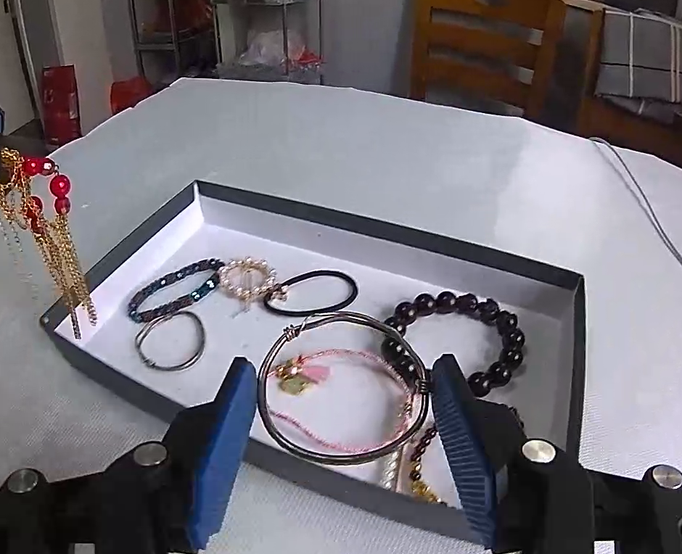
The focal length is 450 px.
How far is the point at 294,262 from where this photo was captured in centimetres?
32.4

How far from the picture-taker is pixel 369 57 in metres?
1.264

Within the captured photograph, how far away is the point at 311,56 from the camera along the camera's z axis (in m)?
1.223

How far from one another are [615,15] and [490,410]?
3.771 feet

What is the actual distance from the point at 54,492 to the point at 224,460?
37 mm

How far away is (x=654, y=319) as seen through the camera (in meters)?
0.278

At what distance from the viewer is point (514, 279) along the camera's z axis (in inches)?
10.91

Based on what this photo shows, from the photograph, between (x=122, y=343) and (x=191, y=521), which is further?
(x=122, y=343)

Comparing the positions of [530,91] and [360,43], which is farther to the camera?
[360,43]

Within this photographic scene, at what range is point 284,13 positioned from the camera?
3.557 feet

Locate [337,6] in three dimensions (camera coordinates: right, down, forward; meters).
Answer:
(-0.010, -0.812, 1.169)

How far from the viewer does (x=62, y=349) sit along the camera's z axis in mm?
235

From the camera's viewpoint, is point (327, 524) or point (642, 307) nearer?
point (327, 524)

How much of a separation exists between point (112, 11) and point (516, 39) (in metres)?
2.186

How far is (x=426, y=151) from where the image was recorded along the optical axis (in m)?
0.461

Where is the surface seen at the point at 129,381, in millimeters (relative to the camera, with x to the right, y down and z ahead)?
(-106, 53, 202)

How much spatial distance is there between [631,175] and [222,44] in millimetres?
1353
